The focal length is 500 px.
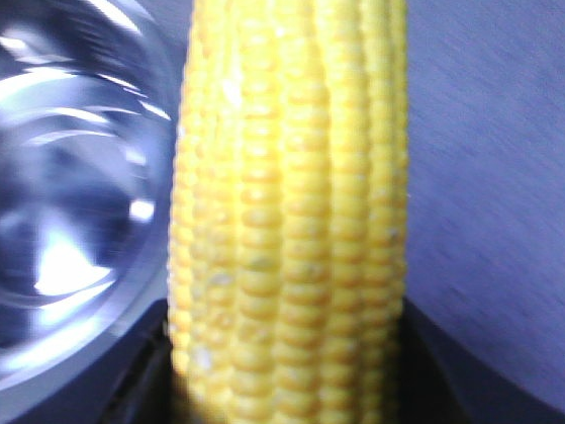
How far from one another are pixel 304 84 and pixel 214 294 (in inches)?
1.45

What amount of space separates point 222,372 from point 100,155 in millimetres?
268

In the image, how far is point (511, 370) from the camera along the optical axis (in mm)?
315

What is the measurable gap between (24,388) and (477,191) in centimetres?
29.5

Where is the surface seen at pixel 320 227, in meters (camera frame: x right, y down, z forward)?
(0.006, 0.002, 0.080)

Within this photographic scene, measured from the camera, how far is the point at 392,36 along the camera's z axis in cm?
8.6

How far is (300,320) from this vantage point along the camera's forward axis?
0.08 metres

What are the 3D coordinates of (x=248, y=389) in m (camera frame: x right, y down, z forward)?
(-0.005, 0.027, 0.077)

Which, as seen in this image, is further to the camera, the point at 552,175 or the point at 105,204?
the point at 552,175

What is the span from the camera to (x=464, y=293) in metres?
0.33

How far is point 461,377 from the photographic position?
7.7 centimetres

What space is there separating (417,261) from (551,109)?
0.15m

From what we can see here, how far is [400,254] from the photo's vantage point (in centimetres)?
9.0

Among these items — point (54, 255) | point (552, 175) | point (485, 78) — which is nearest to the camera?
point (54, 255)

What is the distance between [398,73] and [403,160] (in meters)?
0.01

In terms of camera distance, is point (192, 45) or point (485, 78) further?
point (485, 78)

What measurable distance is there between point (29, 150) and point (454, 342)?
0.31 meters

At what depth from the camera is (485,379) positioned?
78 mm

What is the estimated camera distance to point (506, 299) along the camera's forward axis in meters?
0.33

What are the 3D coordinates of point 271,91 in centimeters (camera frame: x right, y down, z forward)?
(-0.2, -1.9, 8.0)

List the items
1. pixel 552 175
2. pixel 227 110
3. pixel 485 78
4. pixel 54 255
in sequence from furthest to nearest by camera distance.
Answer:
pixel 485 78 → pixel 552 175 → pixel 54 255 → pixel 227 110

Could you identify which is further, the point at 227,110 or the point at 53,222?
the point at 53,222

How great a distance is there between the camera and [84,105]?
0.32m
